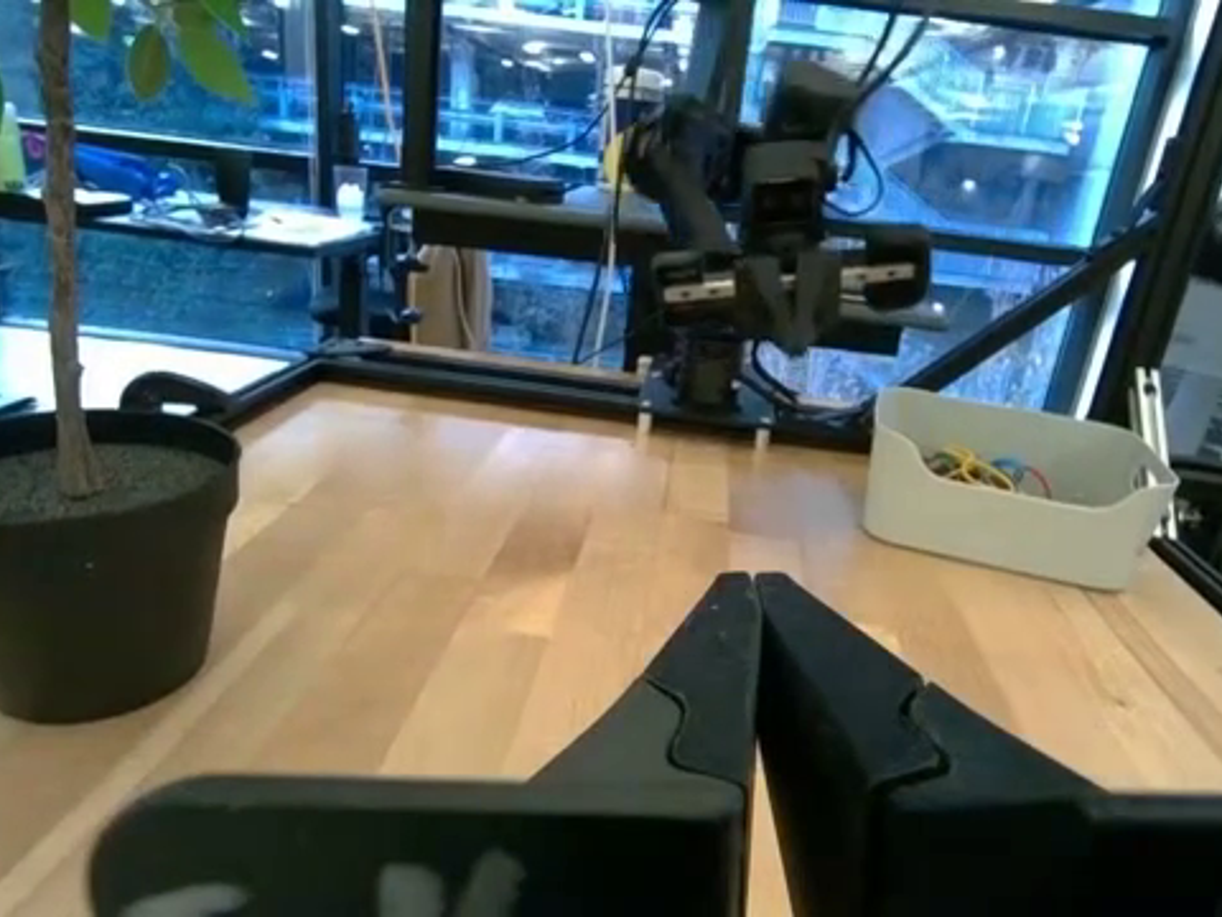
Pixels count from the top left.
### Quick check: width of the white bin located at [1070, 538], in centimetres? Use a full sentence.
The white bin located at [1070, 538] has a width of 18.3 cm.

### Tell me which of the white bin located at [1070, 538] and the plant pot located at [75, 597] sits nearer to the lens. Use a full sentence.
In the comparison between the white bin located at [1070, 538] and the plant pot located at [75, 597], the closer to the camera is the plant pot.

